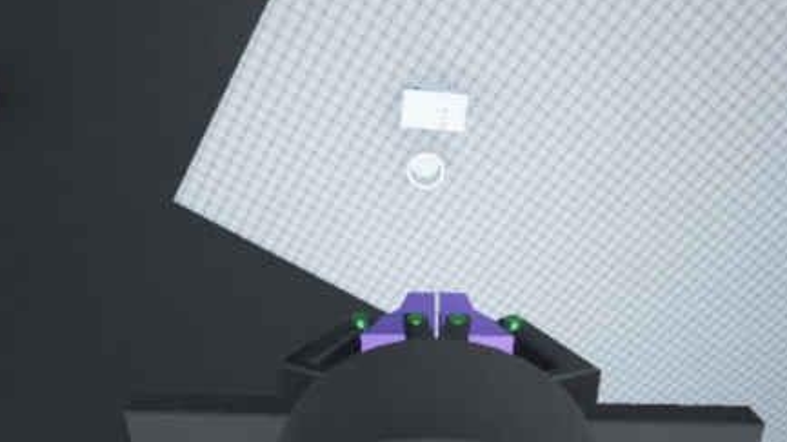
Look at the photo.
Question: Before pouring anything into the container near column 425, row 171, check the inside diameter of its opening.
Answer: 0.036 metres.

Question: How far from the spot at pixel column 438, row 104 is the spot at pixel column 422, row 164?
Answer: 0.116 metres.

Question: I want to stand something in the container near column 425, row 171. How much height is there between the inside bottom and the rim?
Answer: 0.030 metres.

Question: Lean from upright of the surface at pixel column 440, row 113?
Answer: 90 deg.

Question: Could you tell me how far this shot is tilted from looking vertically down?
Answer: 25 deg.

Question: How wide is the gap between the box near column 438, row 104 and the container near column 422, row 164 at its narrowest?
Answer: 0.038 metres.

